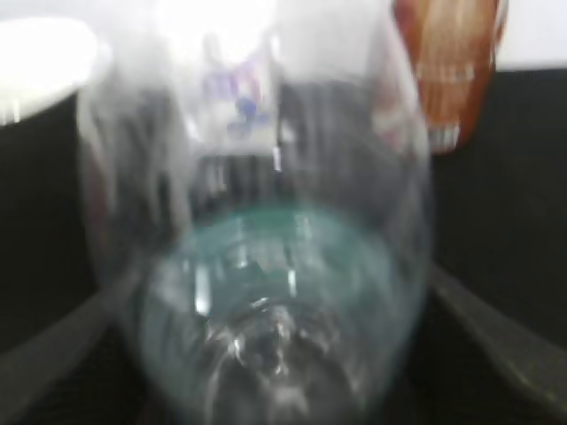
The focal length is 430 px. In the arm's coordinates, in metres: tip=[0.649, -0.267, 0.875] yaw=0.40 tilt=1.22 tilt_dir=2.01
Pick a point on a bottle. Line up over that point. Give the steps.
Bottle: pixel (452, 35)
Going straight down, the gripper lands at: (290, 357)
Error right in the picture: about 0.077 m
Error up in the picture: about 0.116 m
Picture right, in the arm's axes = (cos(yaw), sin(yaw)) = (cos(0.40), sin(0.40)) = (0.921, 0.389)
Picture up, in the arm's axes = (-sin(yaw), cos(yaw)) = (-0.389, 0.921)
Move = error right * picture right + error up * picture up = 0.077 * (0.921, 0.389) + 0.116 * (-0.389, 0.921) = (0.026, 0.137) m
Goal = tip + move = (0.649, -0.267) + (0.026, 0.137) = (0.675, -0.130) m
Distance to move = sqrt(0.026^2 + 0.137^2) = 0.139 m
Already lined up (within 0.02 m)? 0.139 >= 0.02, so no
